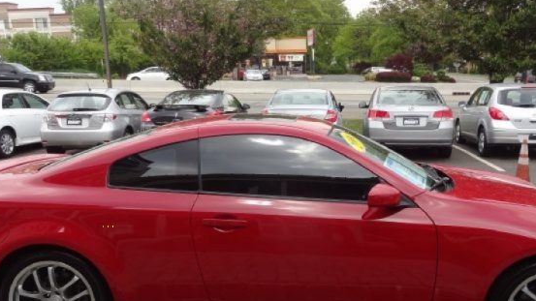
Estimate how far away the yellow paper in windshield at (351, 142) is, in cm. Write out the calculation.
Endpoints: (336, 129), (366, 148)
Real size ≈ 24.2 cm
Size in the image = √((366 − 336)² + (148 − 129)²) = 36 px
Focal length ≈ 550 px
Distance = focal length × real size / size in the image = 550 × 24.2 / 36 = 369.7 cm
